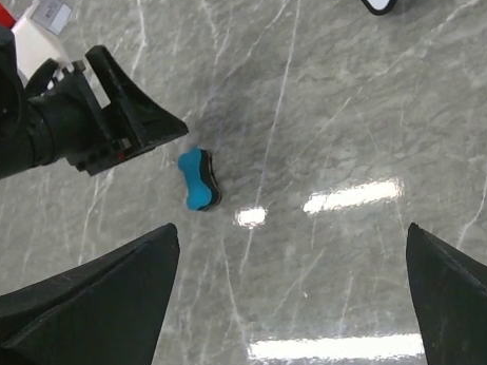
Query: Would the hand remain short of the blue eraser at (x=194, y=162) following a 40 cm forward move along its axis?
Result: Nope.
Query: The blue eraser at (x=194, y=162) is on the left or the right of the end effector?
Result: left
